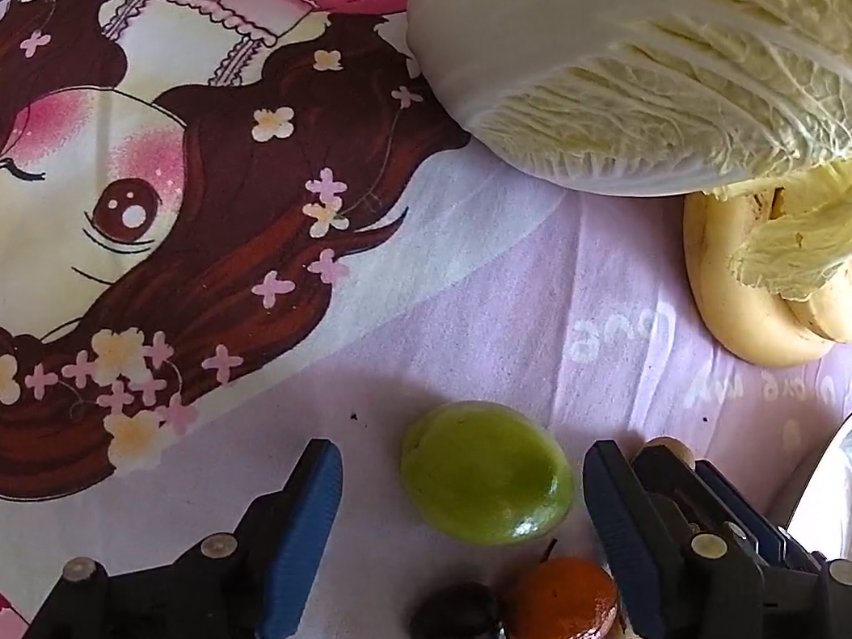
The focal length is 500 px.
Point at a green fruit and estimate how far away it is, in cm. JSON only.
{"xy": [486, 477], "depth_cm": 12.3}
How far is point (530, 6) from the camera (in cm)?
9.0
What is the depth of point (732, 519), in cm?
12.1
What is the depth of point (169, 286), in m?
0.12
